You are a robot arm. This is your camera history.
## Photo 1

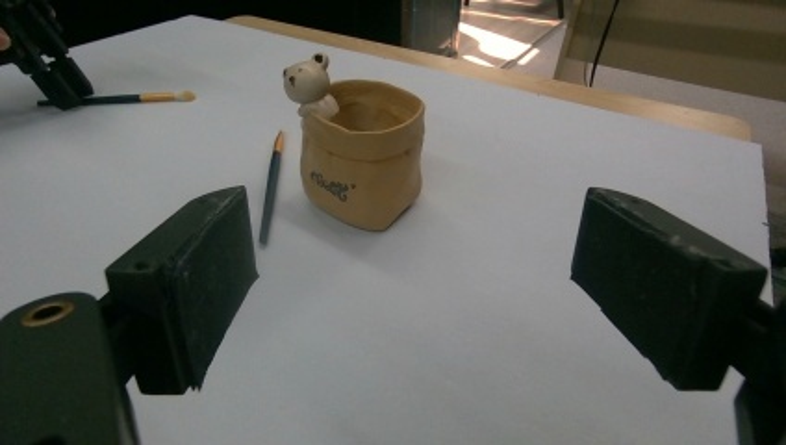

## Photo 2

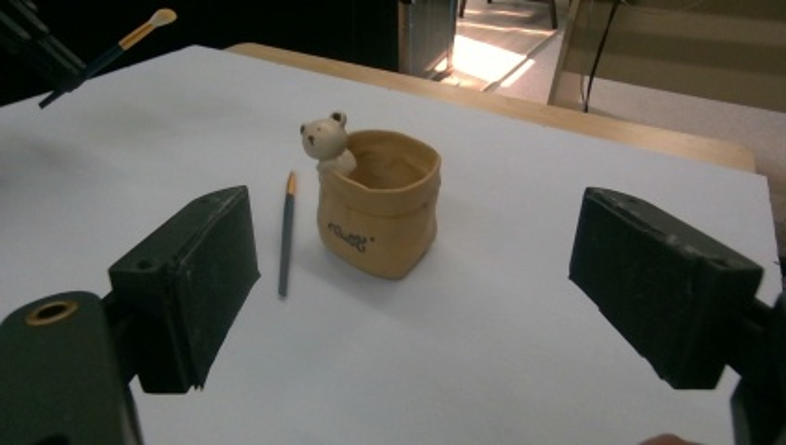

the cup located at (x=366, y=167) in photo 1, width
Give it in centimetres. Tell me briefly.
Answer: Edge to edge, the cup located at (x=366, y=167) in photo 1 spans 7.7 cm.
